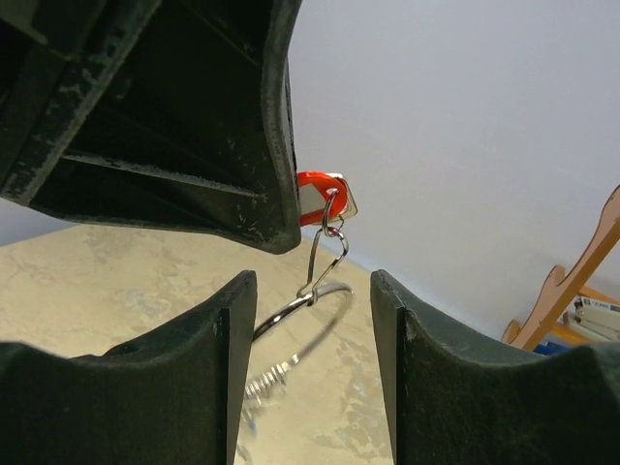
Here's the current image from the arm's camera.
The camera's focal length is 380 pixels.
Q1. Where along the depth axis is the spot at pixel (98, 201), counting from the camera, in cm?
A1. The depth is 9.1 cm.

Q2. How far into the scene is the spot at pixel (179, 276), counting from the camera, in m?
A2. 0.591 m or so.

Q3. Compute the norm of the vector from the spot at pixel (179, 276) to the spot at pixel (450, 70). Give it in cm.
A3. Straight line: 52.1 cm.

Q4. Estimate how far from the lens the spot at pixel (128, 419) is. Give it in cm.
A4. The spot at pixel (128, 419) sits about 5.4 cm away.

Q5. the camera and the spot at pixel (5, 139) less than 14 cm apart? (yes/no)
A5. yes

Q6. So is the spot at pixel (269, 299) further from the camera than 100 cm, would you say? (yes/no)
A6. no

